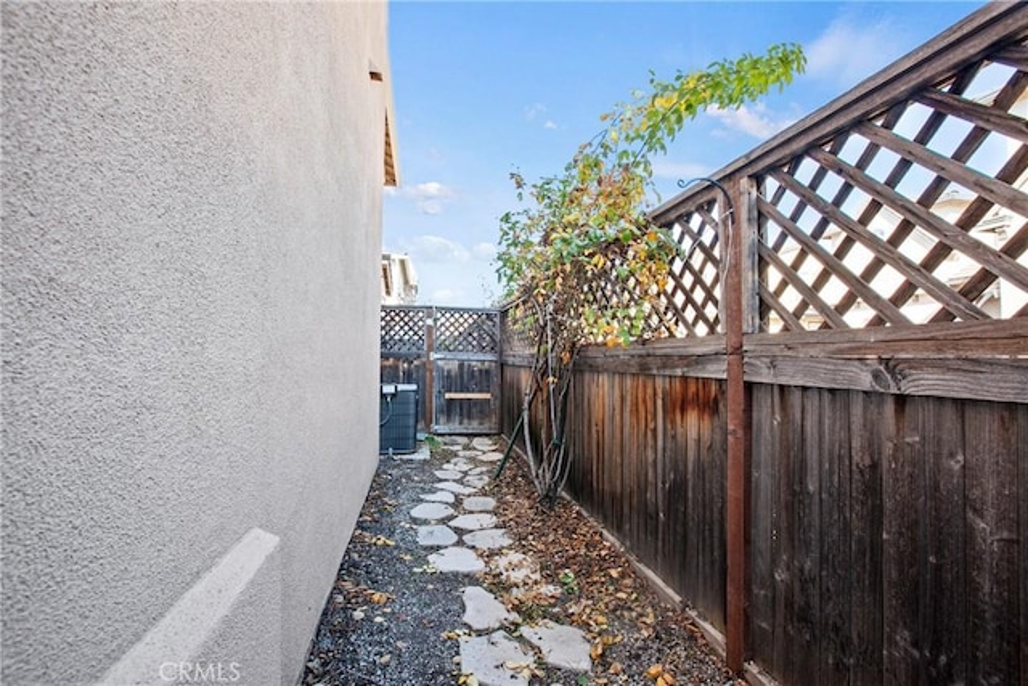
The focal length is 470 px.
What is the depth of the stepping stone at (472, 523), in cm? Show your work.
Edges: (448, 523), (497, 521)
Actual span: about 37.1 cm
Span in the image = sqrt((497 - 448)^2 + (523 - 521)^2) = 49 px
Distance from the camera = focal length * actual span / span in the image = 470 * 37.1 / 49 = 355.9 cm
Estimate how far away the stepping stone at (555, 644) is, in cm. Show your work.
Edges: (520, 633), (591, 650)
Actual span: about 31.5 cm
Span in the image = sqrt((591 - 520)^2 + (650 - 633)^2) = 73 px
Distance from the camera = focal length * actual span / span in the image = 470 * 31.5 / 73 = 202.8 cm
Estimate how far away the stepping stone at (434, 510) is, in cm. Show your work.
Edges: (410, 510), (454, 512)
Actual span: about 34.3 cm
Span in the image = sqrt((454 - 410)^2 + (512 - 510)^2) = 44 px
Distance from the camera = focal length * actual span / span in the image = 470 * 34.3 / 44 = 366.4 cm
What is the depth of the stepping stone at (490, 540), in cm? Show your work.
Edges: (463, 541), (510, 538)
Actual span: about 32.3 cm
Span in the image = sqrt((510 - 463)^2 + (541 - 538)^2) = 47 px
Distance from the camera = focal length * actual span / span in the image = 470 * 32.3 / 47 = 323.0 cm
